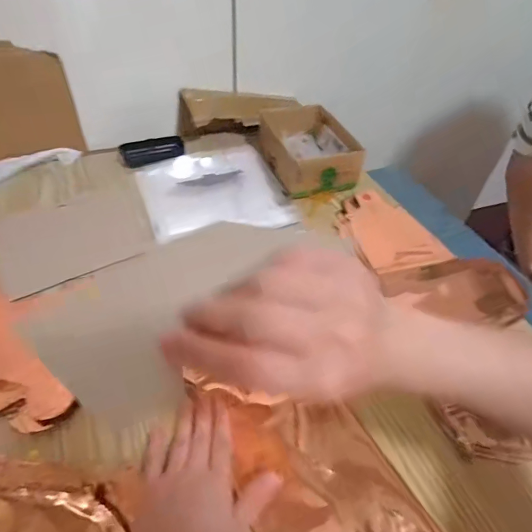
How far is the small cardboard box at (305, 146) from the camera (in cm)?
66.7
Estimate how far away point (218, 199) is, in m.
0.60
